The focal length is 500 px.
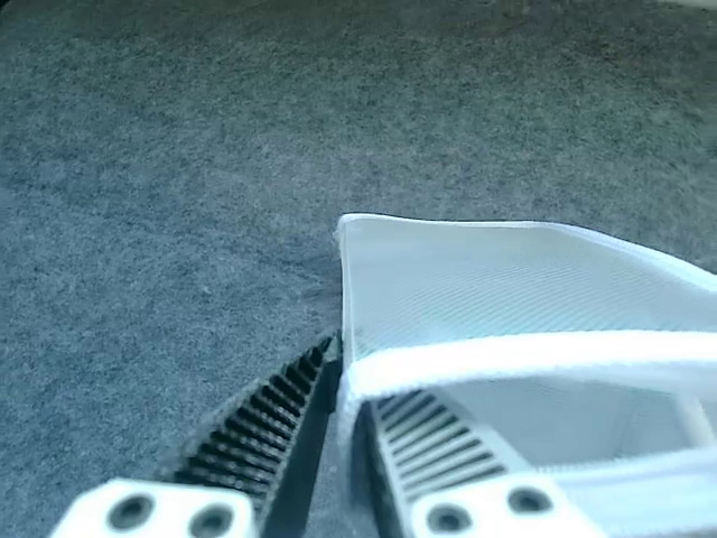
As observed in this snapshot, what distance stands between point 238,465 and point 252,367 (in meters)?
0.206

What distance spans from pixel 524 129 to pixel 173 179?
0.800 feet

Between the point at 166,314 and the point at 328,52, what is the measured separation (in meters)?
0.232

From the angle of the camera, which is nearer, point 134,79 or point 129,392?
point 129,392

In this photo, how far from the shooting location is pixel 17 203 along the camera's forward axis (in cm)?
35.3

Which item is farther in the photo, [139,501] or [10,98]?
[10,98]

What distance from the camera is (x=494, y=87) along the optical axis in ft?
1.193

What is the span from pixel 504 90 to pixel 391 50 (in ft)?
0.300

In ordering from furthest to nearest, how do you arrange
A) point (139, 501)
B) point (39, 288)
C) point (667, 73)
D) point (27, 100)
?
point (27, 100)
point (667, 73)
point (39, 288)
point (139, 501)

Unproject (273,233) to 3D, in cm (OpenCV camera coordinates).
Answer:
(-5.4, -2.2, 32.6)

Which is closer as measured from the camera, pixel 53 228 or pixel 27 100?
pixel 53 228

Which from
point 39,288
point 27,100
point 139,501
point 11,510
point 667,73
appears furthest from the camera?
point 27,100

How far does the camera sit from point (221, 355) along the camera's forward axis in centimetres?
29.3

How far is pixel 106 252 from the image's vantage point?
330mm

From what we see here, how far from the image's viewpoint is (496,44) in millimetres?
382

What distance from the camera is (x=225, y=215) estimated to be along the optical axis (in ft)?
1.098

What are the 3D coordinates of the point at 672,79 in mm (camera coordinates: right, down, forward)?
(221, -133, 355)

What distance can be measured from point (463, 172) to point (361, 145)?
0.238ft

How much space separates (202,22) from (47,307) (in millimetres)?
257

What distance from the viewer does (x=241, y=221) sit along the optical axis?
332 mm

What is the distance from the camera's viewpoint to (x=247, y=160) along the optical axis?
353 mm

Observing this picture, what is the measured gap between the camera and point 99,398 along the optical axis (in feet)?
0.944

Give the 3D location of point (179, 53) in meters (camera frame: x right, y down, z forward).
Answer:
(-0.142, -0.171, 0.405)
